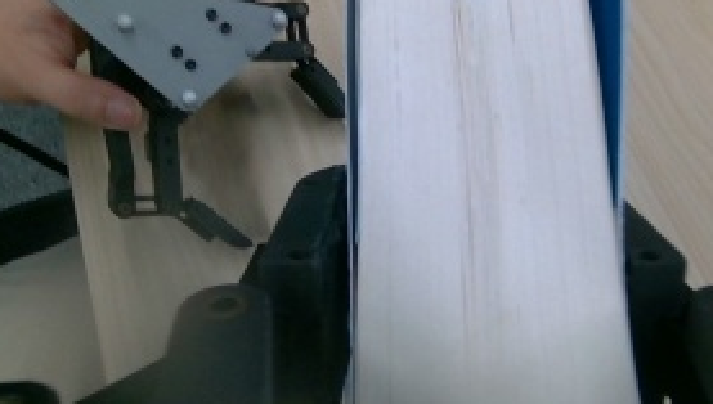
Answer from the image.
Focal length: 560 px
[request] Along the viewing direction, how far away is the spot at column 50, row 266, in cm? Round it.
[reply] approximately 43 cm
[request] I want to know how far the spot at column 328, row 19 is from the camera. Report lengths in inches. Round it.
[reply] approximately 15 in
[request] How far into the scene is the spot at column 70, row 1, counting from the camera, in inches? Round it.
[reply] approximately 8 in
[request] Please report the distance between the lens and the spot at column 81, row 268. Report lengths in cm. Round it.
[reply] approximately 42 cm
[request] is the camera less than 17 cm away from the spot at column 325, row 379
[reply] yes
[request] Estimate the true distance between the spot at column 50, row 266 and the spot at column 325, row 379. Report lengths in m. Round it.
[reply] approximately 0.41 m
